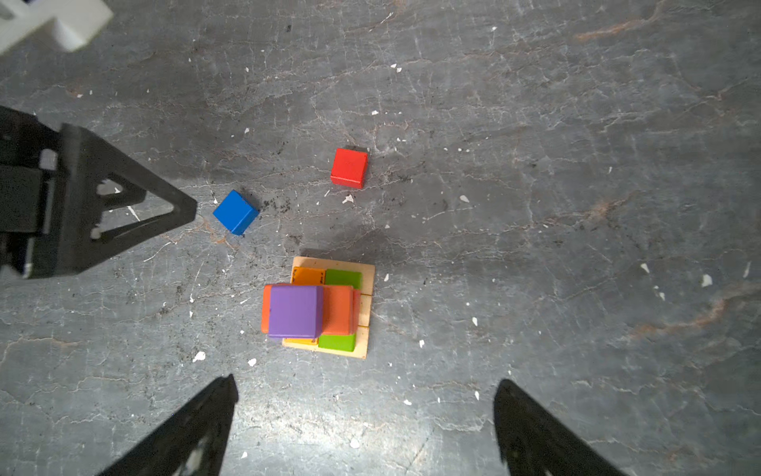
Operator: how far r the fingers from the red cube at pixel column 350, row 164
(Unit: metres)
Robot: 0.196 m
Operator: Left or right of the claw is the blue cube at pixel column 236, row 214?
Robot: left
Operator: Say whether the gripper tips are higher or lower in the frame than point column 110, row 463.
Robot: higher
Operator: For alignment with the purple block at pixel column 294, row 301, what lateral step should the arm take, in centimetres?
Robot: left: 4.0 cm
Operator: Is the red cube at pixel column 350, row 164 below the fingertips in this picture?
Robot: no
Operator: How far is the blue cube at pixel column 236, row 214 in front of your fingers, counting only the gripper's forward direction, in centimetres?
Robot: 17.7 cm
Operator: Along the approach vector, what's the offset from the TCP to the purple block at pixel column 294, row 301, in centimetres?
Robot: 6.7 cm
